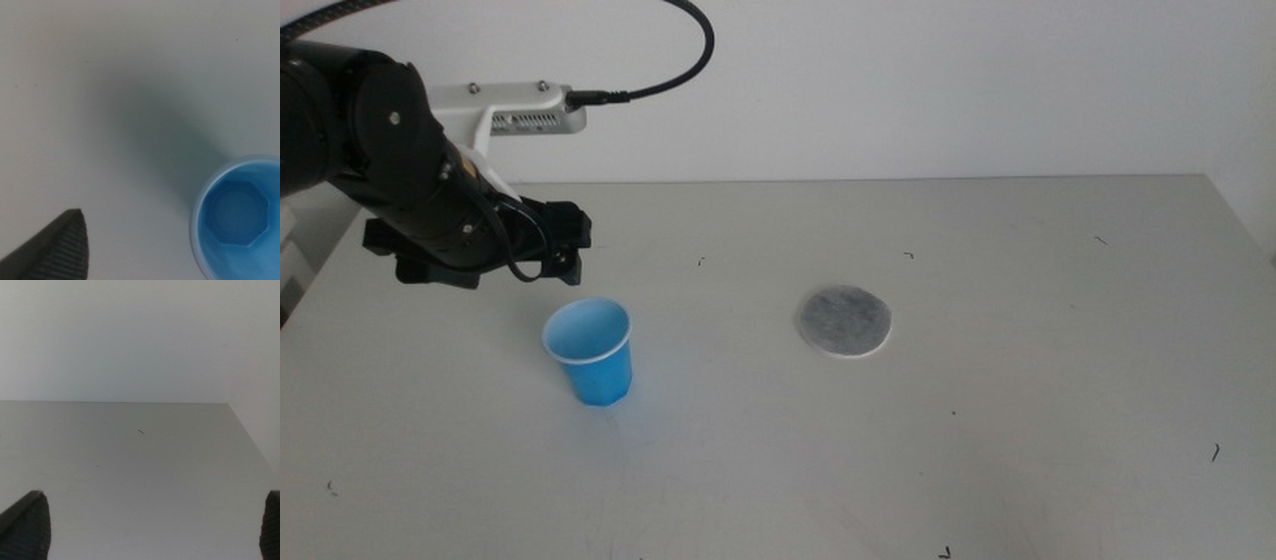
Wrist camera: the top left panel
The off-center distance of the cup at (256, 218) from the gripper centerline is 4.6 centimeters right.
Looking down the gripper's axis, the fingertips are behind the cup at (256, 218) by 11.2 centimeters.
